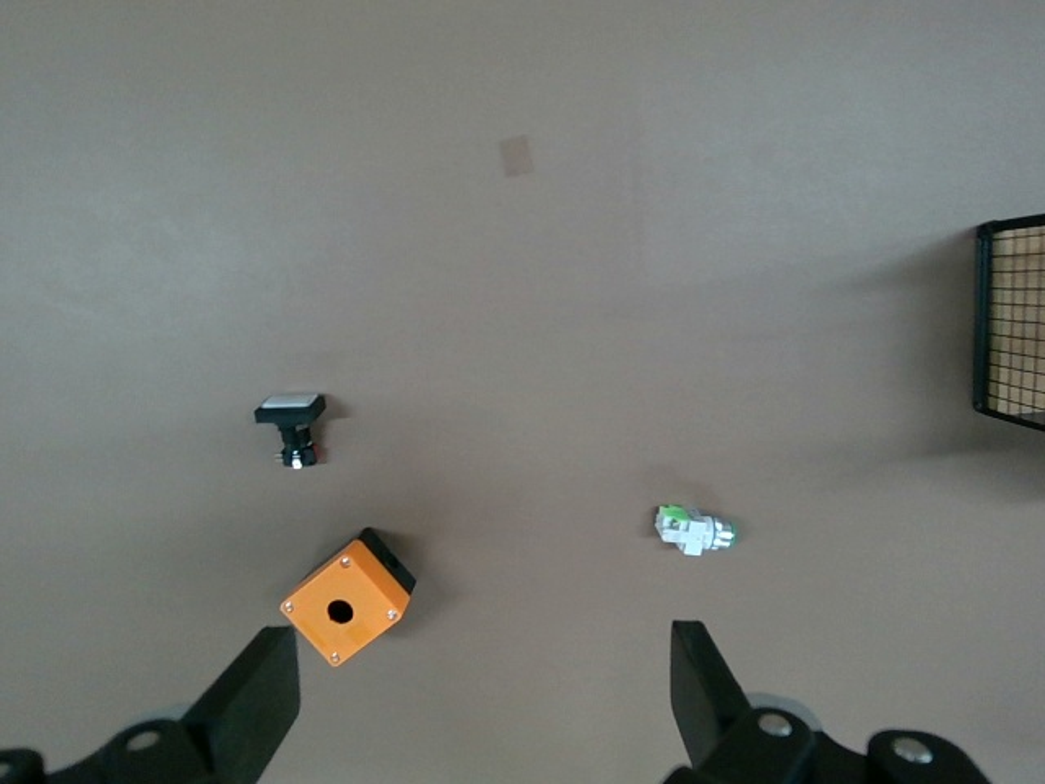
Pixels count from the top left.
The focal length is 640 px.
(1) how wide would u say the orange box is
(Unit: mm) Roughly is fine.
Solution: 95 mm
(2) Estimate the distance between the camera and the orange box. (Unit: mm) Roughly is fine.
Solution: 511 mm
